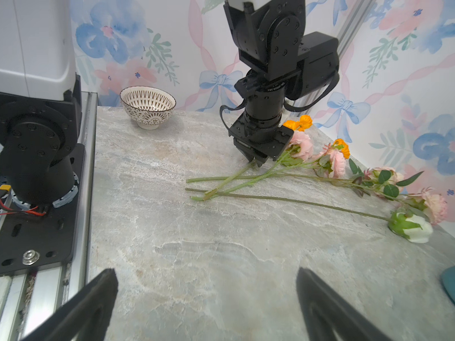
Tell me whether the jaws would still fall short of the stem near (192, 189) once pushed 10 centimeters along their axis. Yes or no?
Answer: yes
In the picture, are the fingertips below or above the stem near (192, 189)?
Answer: below
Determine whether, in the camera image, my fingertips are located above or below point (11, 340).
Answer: above
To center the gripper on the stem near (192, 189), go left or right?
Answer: left
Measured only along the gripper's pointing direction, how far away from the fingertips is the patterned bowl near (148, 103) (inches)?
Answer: roughly 16.3 inches
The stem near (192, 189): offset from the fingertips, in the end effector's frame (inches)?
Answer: 0.9 inches left, 3.4 inches down and 8.4 inches forward
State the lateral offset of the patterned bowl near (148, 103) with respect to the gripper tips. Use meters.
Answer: 0.133 meters left
